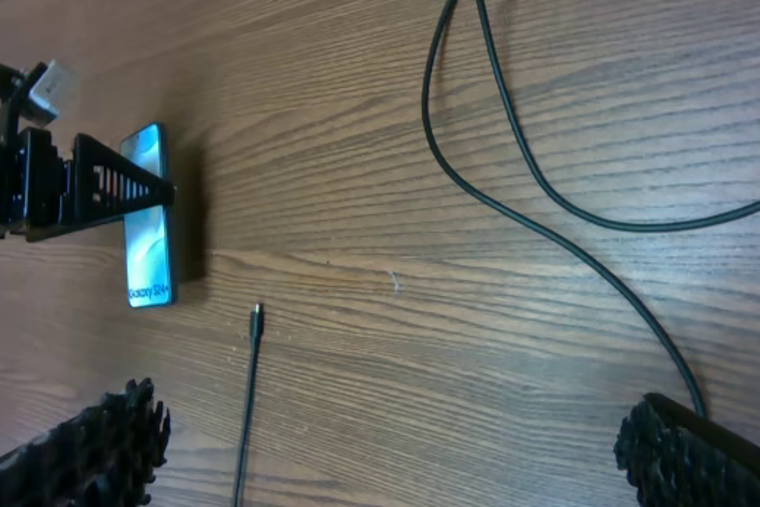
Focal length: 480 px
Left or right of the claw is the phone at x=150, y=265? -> Left.
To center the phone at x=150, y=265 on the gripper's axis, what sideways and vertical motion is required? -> The gripper should go 21.9 centimetres left and 11.6 centimetres down.
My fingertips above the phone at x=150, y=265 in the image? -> No.
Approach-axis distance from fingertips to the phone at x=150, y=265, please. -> About 28.5 centimetres along the axis.
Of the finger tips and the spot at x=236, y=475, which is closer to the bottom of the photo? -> The spot at x=236, y=475 is nearer the bottom of the photo than the finger tips.
